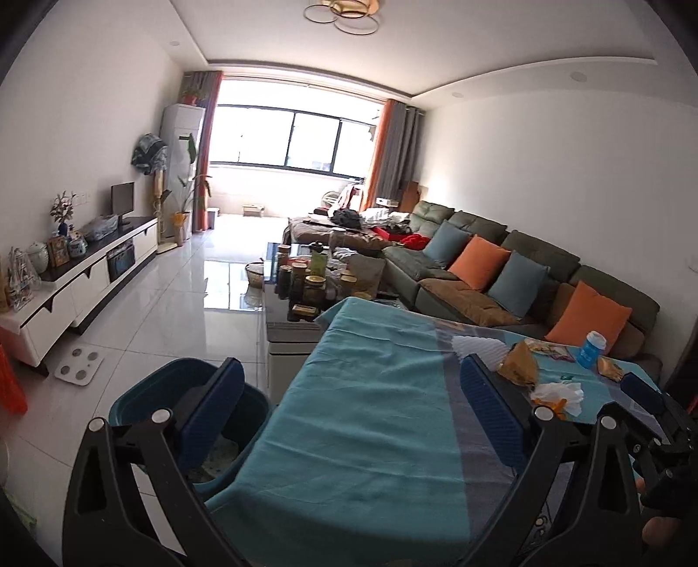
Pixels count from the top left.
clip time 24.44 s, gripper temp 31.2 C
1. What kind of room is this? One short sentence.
It's a living room.
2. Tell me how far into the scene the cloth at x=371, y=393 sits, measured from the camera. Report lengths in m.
It's 0.31 m away.
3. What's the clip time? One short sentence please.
The clip time is 24.44 s.
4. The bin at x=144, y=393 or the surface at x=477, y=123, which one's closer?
That's the bin at x=144, y=393.
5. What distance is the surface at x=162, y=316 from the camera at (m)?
I'd say 1.47 m.
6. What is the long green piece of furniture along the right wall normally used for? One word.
Sitting
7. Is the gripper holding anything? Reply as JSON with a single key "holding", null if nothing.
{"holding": null}
